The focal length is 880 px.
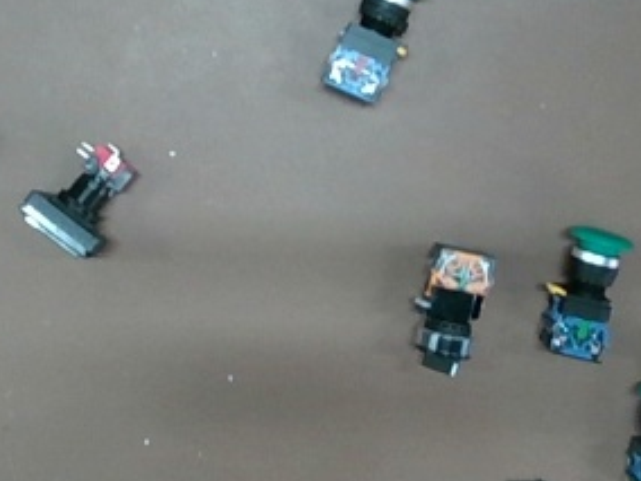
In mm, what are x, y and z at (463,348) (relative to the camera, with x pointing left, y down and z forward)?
(-86, 65, 533)

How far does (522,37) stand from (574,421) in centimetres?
24.6

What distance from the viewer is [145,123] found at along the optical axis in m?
0.532

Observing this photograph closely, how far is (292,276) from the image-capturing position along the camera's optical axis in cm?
54.9

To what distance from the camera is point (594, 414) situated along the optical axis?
0.568 metres

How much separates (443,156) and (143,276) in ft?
0.660

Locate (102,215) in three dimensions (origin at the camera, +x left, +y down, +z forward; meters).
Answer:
(0.135, -0.016, 0.539)

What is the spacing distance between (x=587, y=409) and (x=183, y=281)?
10.65 inches

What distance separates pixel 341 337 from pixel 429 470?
0.105 m

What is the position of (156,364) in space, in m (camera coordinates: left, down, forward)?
(0.103, 0.078, 0.554)

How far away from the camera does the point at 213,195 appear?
1.773 feet

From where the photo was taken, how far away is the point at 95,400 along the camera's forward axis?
1.824 ft

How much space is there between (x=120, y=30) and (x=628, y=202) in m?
0.333

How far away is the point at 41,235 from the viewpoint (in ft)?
1.771

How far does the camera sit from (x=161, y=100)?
0.531m

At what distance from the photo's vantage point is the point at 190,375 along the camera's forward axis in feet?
1.823

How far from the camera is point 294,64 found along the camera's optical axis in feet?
1.742

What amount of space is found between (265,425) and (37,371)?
0.148 m
